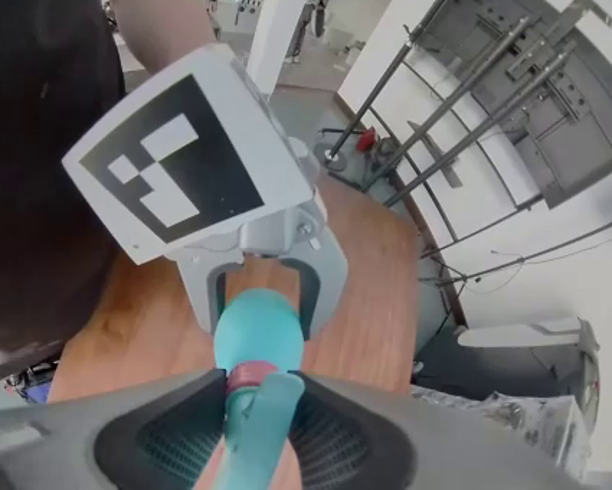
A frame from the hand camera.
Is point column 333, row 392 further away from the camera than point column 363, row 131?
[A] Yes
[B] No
B
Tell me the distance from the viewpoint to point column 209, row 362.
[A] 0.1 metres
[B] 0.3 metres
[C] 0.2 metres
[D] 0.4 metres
B
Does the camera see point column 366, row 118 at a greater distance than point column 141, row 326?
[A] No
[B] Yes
B
